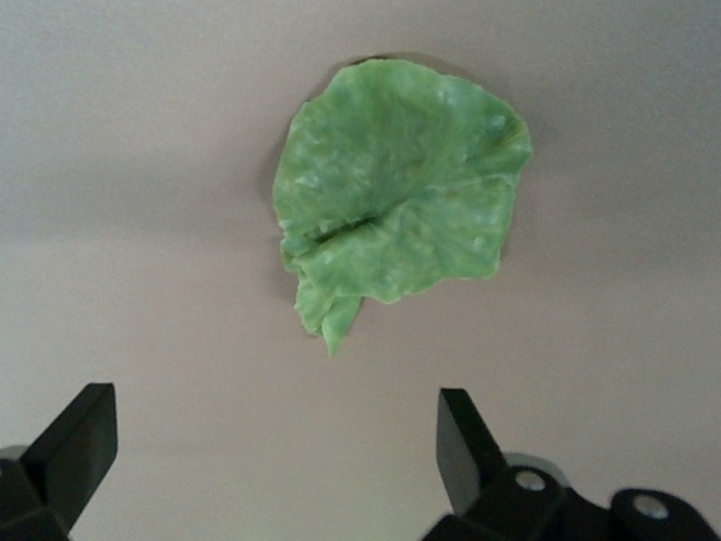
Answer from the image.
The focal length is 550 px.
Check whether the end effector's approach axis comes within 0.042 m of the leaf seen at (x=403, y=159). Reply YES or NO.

NO

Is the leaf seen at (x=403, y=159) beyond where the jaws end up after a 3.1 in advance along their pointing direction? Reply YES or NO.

NO

